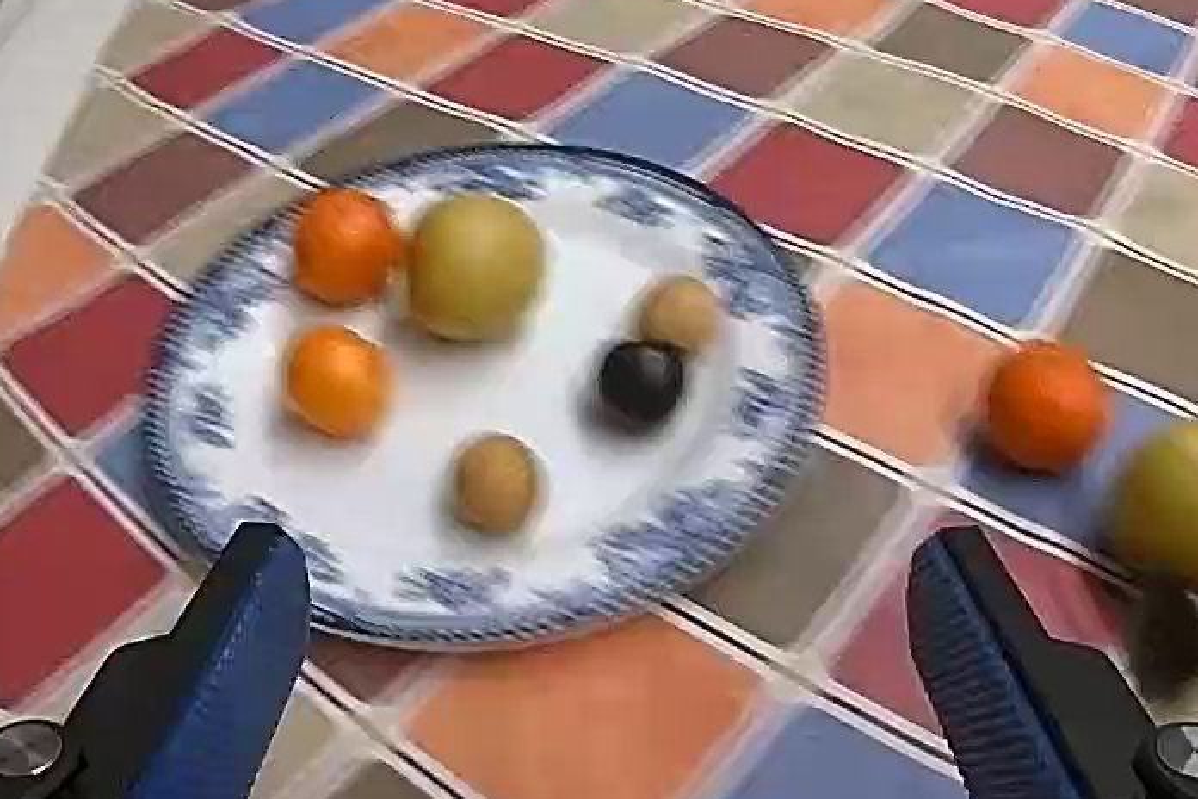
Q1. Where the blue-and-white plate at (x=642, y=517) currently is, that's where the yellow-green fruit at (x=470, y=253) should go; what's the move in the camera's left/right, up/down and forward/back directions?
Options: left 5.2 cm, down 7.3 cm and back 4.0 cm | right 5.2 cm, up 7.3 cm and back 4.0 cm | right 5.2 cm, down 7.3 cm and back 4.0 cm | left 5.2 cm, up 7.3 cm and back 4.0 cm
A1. right 5.2 cm, down 7.3 cm and back 4.0 cm

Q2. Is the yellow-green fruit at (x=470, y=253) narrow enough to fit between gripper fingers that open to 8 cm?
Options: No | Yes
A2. Yes

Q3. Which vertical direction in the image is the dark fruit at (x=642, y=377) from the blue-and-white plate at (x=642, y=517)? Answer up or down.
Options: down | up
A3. up

